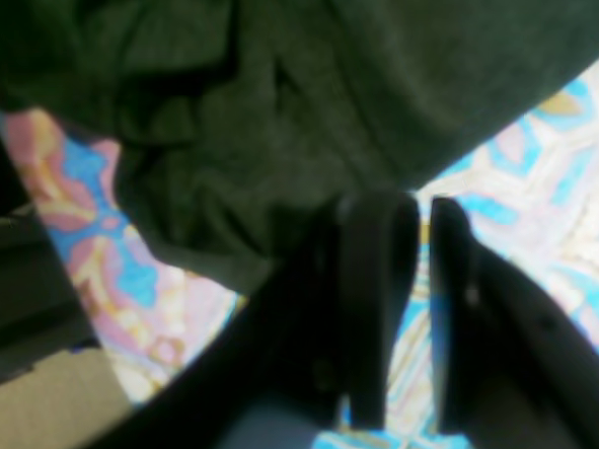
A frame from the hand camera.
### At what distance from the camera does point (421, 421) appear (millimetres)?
Depth: 182 millimetres.

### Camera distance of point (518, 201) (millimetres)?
168 millimetres, roughly.

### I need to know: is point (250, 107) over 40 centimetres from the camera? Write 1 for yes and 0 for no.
0

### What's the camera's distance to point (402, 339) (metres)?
It's about 0.183 metres away.

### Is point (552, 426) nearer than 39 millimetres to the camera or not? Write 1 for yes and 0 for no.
0

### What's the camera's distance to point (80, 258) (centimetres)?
Looks like 19.8 centimetres.

